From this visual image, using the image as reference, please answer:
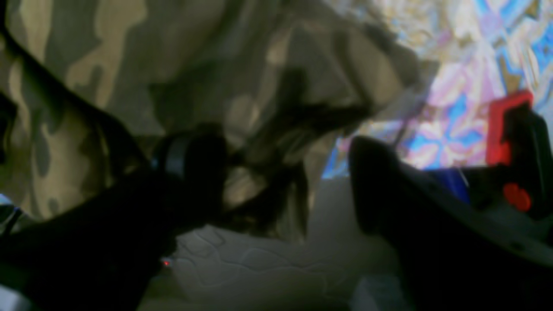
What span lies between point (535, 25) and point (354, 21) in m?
0.126

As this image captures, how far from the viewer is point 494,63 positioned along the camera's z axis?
0.485ft

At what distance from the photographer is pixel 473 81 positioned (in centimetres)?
15.1

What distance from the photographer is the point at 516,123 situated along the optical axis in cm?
15.8

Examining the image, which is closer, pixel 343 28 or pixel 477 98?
pixel 343 28

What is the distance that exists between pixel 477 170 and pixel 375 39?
160 mm

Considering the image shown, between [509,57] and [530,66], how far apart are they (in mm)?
21

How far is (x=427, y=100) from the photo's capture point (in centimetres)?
15.3

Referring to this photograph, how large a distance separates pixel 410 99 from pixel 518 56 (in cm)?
7.3

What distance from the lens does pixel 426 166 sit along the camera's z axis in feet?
0.598

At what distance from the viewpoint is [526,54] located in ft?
0.488

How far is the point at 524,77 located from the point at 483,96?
0.030 metres

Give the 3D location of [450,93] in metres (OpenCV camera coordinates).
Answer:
(0.113, -0.040, 0.153)

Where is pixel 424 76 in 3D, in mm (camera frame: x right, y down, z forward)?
(91, -49, 145)

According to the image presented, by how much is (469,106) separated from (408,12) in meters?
0.082

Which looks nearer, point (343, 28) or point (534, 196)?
point (343, 28)

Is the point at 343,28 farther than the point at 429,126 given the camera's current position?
No

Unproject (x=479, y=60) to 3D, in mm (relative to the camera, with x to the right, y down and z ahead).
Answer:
(125, -59, 145)

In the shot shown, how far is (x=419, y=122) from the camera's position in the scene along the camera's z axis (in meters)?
0.161

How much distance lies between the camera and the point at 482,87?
0.155 metres

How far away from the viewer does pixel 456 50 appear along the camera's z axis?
0.459 feet
